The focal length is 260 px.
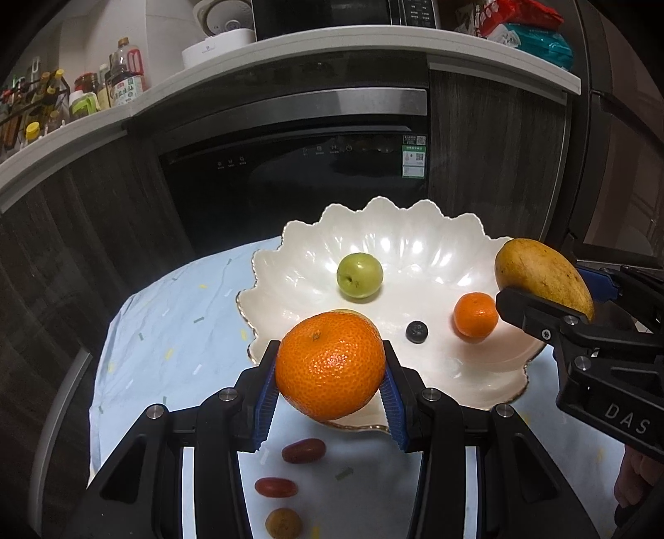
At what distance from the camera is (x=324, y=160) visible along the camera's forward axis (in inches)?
17.39

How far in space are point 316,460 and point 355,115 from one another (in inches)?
18.94

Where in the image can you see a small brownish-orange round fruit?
(283, 523)

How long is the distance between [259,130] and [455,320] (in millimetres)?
453

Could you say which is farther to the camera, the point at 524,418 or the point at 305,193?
the point at 305,193

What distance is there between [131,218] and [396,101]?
60.3cm

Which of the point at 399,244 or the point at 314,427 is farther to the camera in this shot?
the point at 399,244

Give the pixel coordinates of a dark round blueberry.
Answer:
(416, 332)

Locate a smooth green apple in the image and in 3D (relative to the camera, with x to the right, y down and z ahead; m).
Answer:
[359, 275], at (0.030, -0.006, 0.249)

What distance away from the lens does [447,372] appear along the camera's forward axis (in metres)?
0.20

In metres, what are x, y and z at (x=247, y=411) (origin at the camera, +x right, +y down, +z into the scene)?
(-0.025, 0.040, 0.069)

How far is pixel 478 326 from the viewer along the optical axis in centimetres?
19.9

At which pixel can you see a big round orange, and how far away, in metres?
(330, 365), 0.085 metres

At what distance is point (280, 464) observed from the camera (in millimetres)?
158

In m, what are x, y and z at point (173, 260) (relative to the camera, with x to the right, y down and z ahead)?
(-0.427, -0.059, 0.607)

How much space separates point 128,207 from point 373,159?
0.54 metres

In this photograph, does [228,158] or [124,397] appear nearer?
[124,397]

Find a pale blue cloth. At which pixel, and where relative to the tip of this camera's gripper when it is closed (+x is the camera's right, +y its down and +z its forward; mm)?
[174,332], offset (-187, 27, 136)

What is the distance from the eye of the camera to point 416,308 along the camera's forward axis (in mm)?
257

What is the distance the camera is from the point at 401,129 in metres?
0.38

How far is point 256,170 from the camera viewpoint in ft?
1.54

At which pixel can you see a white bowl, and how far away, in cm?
[415, 249], 30.7 cm

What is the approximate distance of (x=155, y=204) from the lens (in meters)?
0.51
